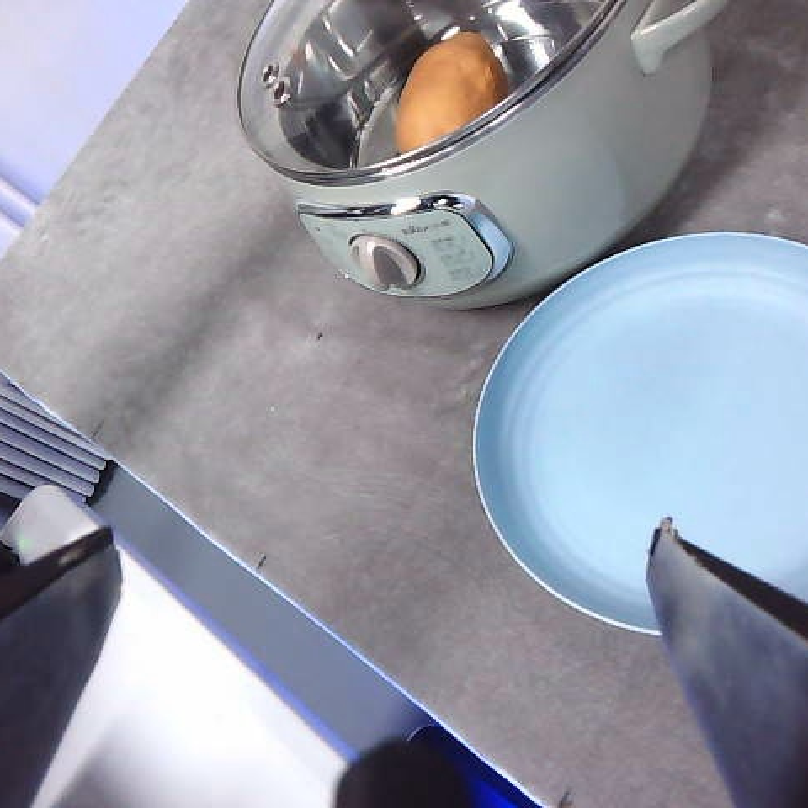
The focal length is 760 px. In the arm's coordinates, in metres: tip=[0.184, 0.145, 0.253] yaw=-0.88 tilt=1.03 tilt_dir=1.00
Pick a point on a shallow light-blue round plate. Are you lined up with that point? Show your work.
Shallow light-blue round plate: pixel (716, 379)
Spot straight below the gripper: (648, 759)
Gap right in the image ~ 0.065 m
Gap up in the image ~ 0.163 m
Image right, in the arm's axes = (cos(yaw), sin(yaw)) = (cos(-0.88), sin(-0.88)) = (0.637, -0.771)
Image up, in the arm's axes = (-sin(yaw), cos(yaw)) = (0.771, 0.637)
Move = gap right * image right + gap up * image up = 0.065 * (0.637, -0.771) + 0.163 * (0.771, 0.637) = (0.167, 0.054) m
New position = tip + move = (0.184, 0.145) + (0.167, 0.054) = (0.351, 0.199) m
Distance to move = sqrt(0.167**2 + 0.054**2) = 0.176 m
Lined up (within 0.02 m)? 0.176 >= 0.02, so no
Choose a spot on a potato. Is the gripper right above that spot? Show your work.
Potato: pixel (458, 79)
Spot straight below the gripper: (648, 759)
Gap right in the image ~ -0.019 m
Gap up in the image ~ 0.314 m
Image right, in the arm's axes = (cos(yaw), sin(yaw)) = (cos(-0.88), sin(-0.88)) = (0.637, -0.771)
Image up, in the arm's axes = (-sin(yaw), cos(yaw)) = (0.771, 0.637)
Move = gap right * image right + gap up * image up = -0.019 * (0.637, -0.771) + 0.314 * (0.771, 0.637) = (0.230, 0.215) m
New position = tip + move = (0.184, 0.145) + (0.230, 0.215) = (0.414, 0.360) m
Distance to move = sqrt(0.230**2 + 0.215**2) = 0.315 m
Lined up (within 0.02 m)? 0.315 >= 0.02, so no
